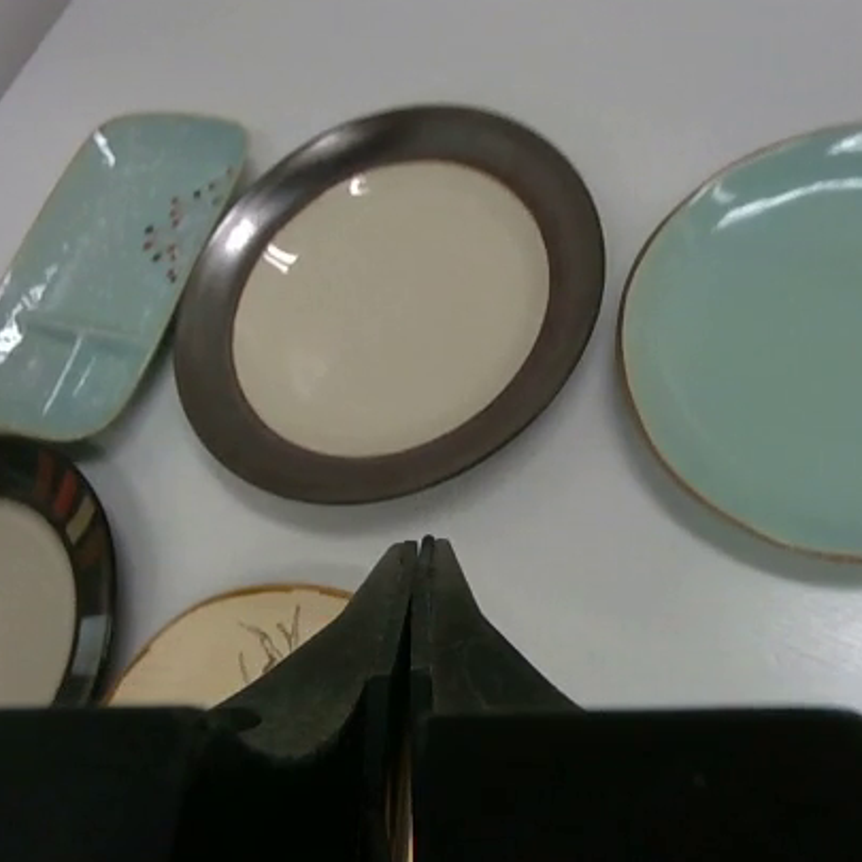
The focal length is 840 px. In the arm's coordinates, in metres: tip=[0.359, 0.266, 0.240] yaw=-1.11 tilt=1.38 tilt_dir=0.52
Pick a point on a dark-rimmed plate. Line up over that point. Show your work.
Dark-rimmed plate: at (482, 141)
Spot straight below the gripper: (600, 744)
Offset right in the image ~ -0.029 m
Offset up in the image ~ 0.294 m
Image right, in the arm's axes = (cos(yaw), sin(yaw)) = (cos(-1.11), sin(-1.11)) = (0.445, -0.896)
Image up, in the arm's axes = (-sin(yaw), cos(yaw)) = (0.896, 0.445)
Move = offset right * image right + offset up * image up = -0.029 * (0.445, -0.896) + 0.294 * (0.896, 0.445) = (0.251, 0.157) m
Target = tip + move = (0.359, 0.266) + (0.251, 0.157) = (0.610, 0.423) m
Distance to move = sqrt(0.251**2 + 0.157**2) = 0.296 m
Lined up before the move (within 0.02 m)? 0.296 >= 0.02, so no
